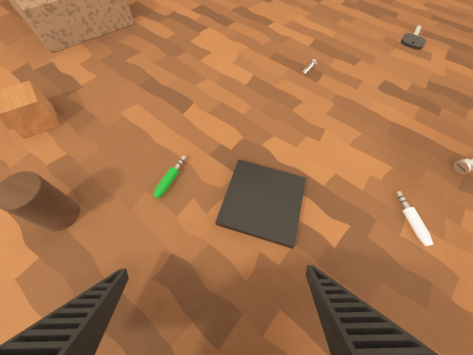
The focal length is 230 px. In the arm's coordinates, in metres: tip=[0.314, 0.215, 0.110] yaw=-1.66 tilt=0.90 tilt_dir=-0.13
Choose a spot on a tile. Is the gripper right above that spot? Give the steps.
Tile: at (263, 203)
Spot straight below the gripper: (218, 276)
Error right in the image ≈ 0.030 m
Error up in the image ≈ 0.046 m
Image right, in the arm's axes = (cos(yaw), sin(yaw)) = (cos(-1.66), sin(-1.66)) = (-0.089, -0.996)
Image up, in the arm's axes = (-sin(yaw), cos(yaw)) = (0.996, -0.089)
Move = error right * image right + error up * image up = 0.030 * (-0.089, -0.996) + 0.046 * (0.996, -0.089) = (0.043, -0.034) m
Target = tip + move = (0.314, 0.215) + (0.043, -0.034) = (0.357, 0.181) m
Distance to move = sqrt(0.043^2 + (-0.034)^2) = 0.055 m
Lined up (within 0.02 m)? 0.055 >= 0.02, so no
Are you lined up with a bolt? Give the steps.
Bolt: at (309, 66)
Spot straight below the gripper: (218, 276)
Error right in the image ≈ 0.091 m
Error up in the image ≈ 0.200 m
Image right, in the arm's axes = (cos(yaw), sin(yaw)) = (cos(-1.66), sin(-1.66)) = (-0.089, -0.996)
Image up, in the arm's axes = (-sin(yaw), cos(yaw)) = (0.996, -0.089)
Move = error right * image right + error up * image up = 0.091 * (-0.089, -0.996) + 0.200 * (0.996, -0.089) = (0.191, -0.108) m
Target = tip + move = (0.314, 0.215) + (0.191, -0.108) = (0.505, 0.107) m
Distance to move = sqrt(0.191^2 + (-0.108)^2) = 0.219 m
Lined up (within 0.02 m)? 0.219 >= 0.02, so no
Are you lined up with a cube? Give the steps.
Cube: at (26, 109)
Spot straight below the gripper: (218, 276)
Error right in the image ≈ -0.143 m
Error up in the image ≈ 0.113 m
Image right, in the arm's axes = (cos(yaw), sin(yaw)) = (cos(-1.66), sin(-1.66)) = (-0.089, -0.996)
Image up, in the arm's axes = (-sin(yaw), cos(yaw)) = (0.996, -0.089)
Move = error right * image right + error up * image up = -0.143 * (-0.089, -0.996) + 0.113 * (0.996, -0.089) = (0.125, 0.132) m
Target = tip + move = (0.314, 0.215) + (0.125, 0.132) = (0.439, 0.347) m
Distance to move = sqrt(0.125^2 + 0.132^2) = 0.182 m
Lined up (within 0.02 m)? 0.182 >= 0.02, so no
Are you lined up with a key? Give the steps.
Key: at (414, 40)
Spot straight below the gripper: (218, 276)
Error right in the image ≈ 0.231 m
Error up in the image ≈ 0.261 m
Image right, in the arm's axes = (cos(yaw), sin(yaw)) = (cos(-1.66), sin(-1.66)) = (-0.089, -0.996)
Image up, in the arm's axes = (-sin(yaw), cos(yaw)) = (0.996, -0.089)
Move = error right * image right + error up * image up = 0.231 * (-0.089, -0.996) + 0.261 * (0.996, -0.089) = (0.239, -0.253) m
Target = tip + move = (0.314, 0.215) + (0.239, -0.253) = (0.553, -0.038) m
Distance to move = sqrt(0.239^2 + (-0.253)^2) = 0.348 m
Lined up (within 0.02 m)? 0.348 >= 0.02, so no
